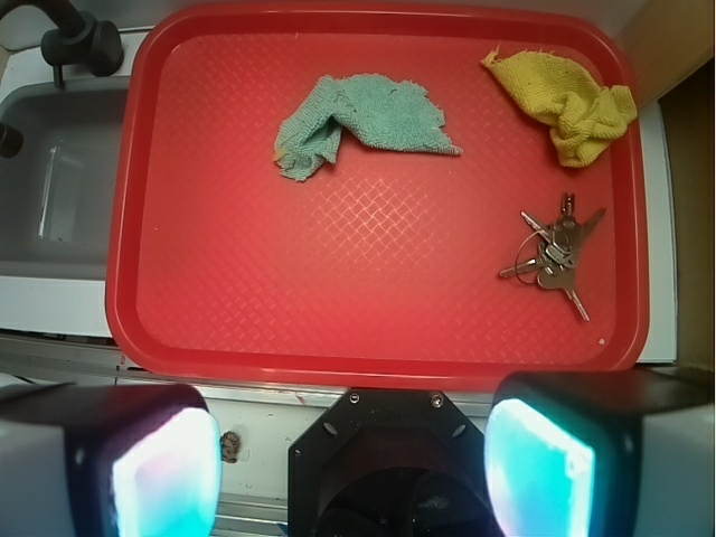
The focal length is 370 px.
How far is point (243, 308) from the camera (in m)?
0.288
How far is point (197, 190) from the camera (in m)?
0.298
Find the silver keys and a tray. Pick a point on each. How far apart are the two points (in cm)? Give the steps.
Silver keys: pixel (553, 256), depth ≈ 27.9 cm
Tray: pixel (369, 348), depth ≈ 28.2 cm
Offset in the image plane ≈ 15.8 cm
Depth offset = 28.2 - 27.9 = 0.3 cm
Straight-line distance = sqrt(offset in the image plane^2 + depth offset^2) = sqrt(15.8^2 + 0.3^2) = 15.8 cm
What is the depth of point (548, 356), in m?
0.277
